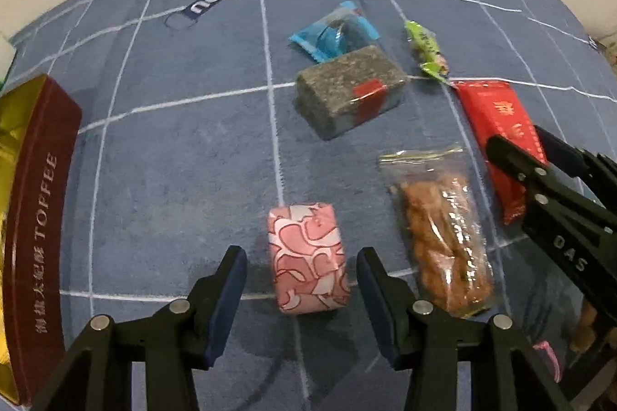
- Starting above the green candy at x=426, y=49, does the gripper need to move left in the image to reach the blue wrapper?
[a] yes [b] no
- a
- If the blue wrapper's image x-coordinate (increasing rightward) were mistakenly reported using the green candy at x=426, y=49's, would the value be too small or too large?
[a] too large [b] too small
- a
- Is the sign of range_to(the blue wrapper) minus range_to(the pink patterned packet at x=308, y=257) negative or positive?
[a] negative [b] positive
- b
